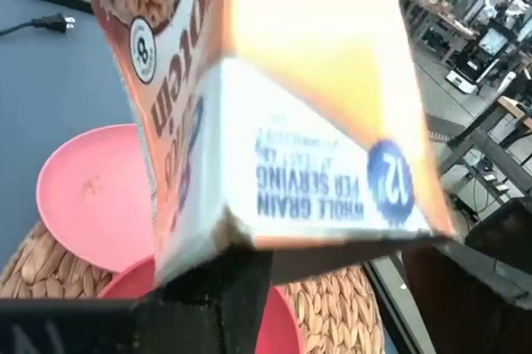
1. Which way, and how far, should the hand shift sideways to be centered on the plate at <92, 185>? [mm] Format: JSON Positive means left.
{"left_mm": 224}
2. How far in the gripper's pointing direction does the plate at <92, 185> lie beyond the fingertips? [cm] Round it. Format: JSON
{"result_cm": 20}
